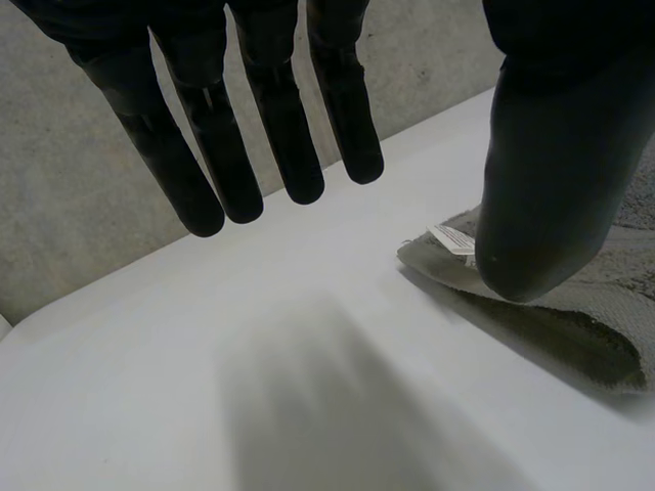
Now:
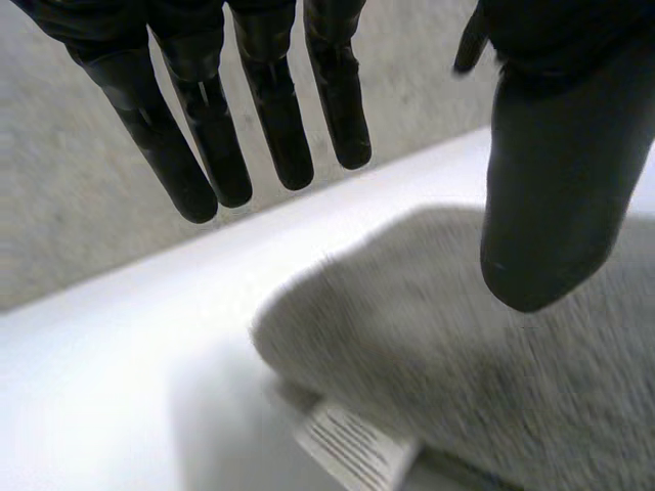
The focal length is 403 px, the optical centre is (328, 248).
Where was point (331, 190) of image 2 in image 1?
[434, 120]
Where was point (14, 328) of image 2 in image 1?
[178, 256]
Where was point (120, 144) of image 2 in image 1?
[243, 88]
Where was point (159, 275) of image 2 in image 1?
[289, 207]
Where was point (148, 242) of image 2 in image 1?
[271, 180]
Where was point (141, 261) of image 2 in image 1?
[267, 197]
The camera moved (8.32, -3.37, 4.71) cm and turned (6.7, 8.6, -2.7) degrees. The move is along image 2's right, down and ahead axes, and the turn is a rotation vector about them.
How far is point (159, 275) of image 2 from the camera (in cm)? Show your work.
In image 1: (289, 207)
Lens distortion: small
Corrected for the turn = (289, 207) rotated by (-6.7, -8.6, 2.7) degrees = (228, 251)
Shift in x = 228 - 159 = 69 px
Pixels from centre = 228 - 328 = -100 px
Depth = (focal length * move right - pixels from centre * move ahead) / shift = (403 * 8.32 - (-100) * 4.71) / 69 = (3352.96 - (-471)) / 69 = 3823.96 / 69 = 55.4 cm
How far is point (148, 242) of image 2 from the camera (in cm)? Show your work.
In image 1: (271, 180)
Lens distortion: small
Corrected for the turn = (271, 180) rotated by (-6.7, -8.6, 2.7) degrees = (211, 222)
Shift in x = 211 - 148 = 63 px
Pixels from centre = 211 - 328 = -117 px
Depth = (focal length * move right - pixels from centre * move ahead) / shift = (403 * 8.32 - (-117) * 4.71) / 63 = (3352.96 - (-551.07)) / 63 = 3904.03 / 63 = 62.0 cm
